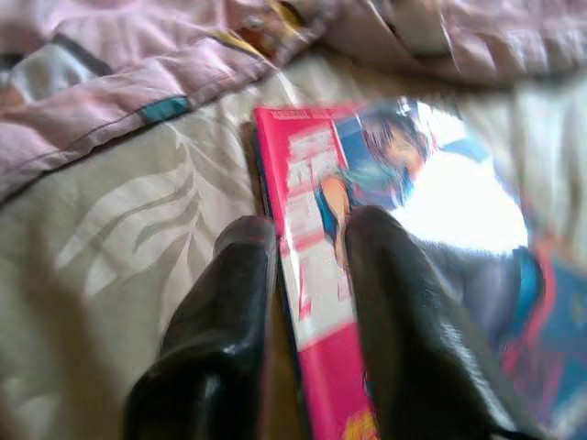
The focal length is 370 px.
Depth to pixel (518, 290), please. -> The camera is 16.4 cm from pixel (518, 290).
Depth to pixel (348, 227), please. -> The camera is 10.4 cm from pixel (348, 227).
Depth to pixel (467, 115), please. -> The camera is 25.8 cm from pixel (467, 115).
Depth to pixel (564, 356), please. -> The camera is 15.0 cm from pixel (564, 356).
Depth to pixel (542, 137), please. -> The camera is 26.0 cm from pixel (542, 137).
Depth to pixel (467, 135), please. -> The camera is 23.7 cm from pixel (467, 135).
